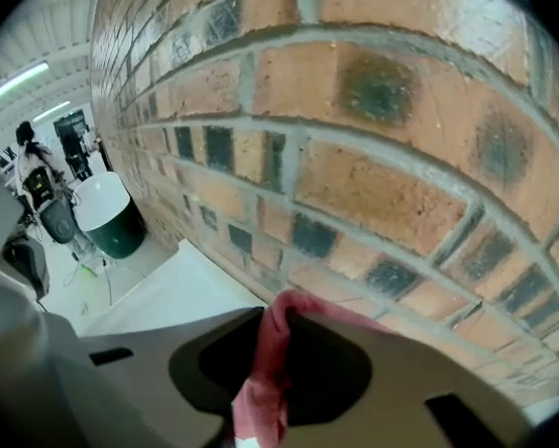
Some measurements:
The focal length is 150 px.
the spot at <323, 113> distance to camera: 0.07m
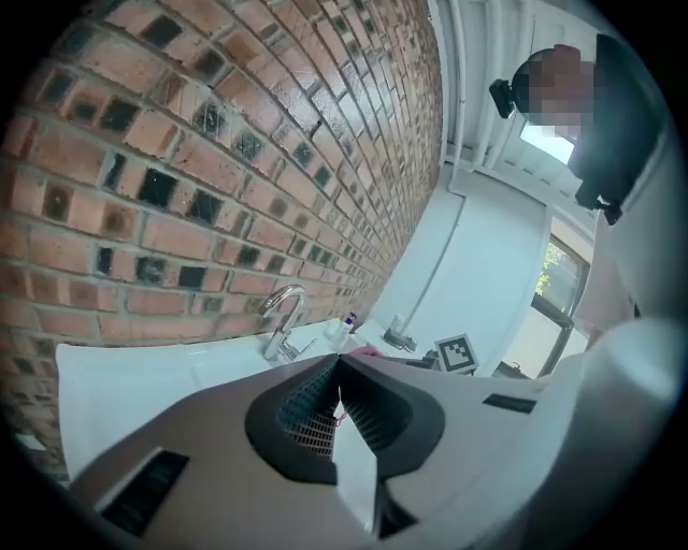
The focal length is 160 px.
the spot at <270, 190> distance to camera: 0.28m
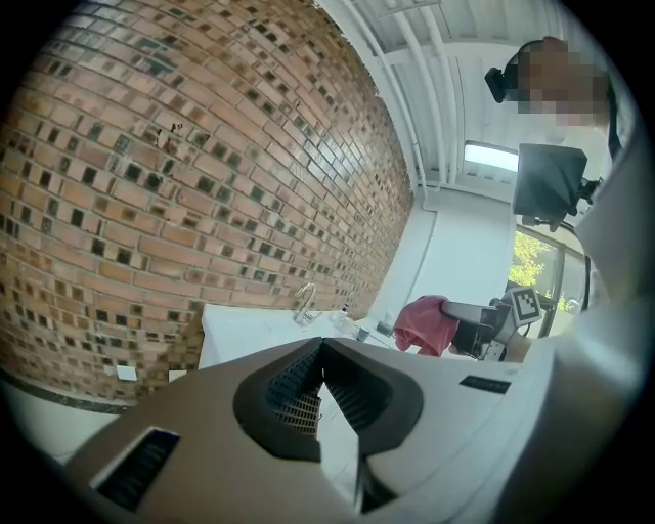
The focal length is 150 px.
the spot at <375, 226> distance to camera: 1.29m
